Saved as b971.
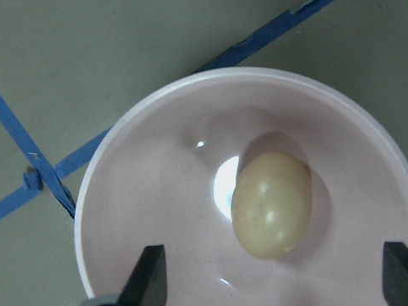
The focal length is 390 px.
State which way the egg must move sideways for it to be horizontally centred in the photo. left
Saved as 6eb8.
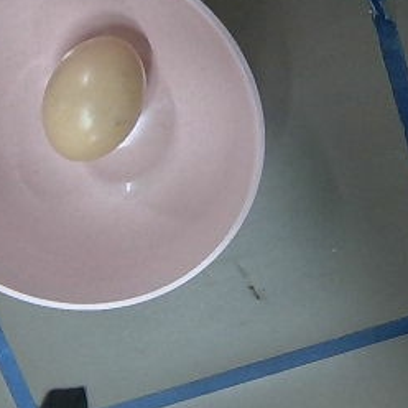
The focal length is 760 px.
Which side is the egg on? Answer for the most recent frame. left
